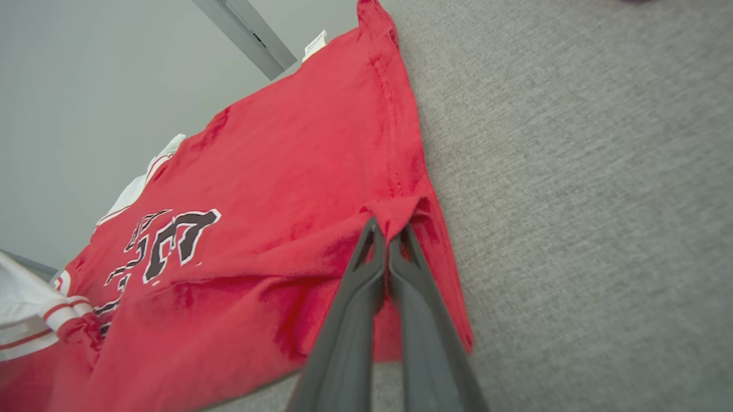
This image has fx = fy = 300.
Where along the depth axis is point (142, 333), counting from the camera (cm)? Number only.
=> 16.3
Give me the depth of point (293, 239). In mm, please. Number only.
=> 141
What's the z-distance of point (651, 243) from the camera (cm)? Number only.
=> 7.6
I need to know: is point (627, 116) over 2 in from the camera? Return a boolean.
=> true
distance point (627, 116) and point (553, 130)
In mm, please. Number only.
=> 22
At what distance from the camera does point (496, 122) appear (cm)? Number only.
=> 12.1
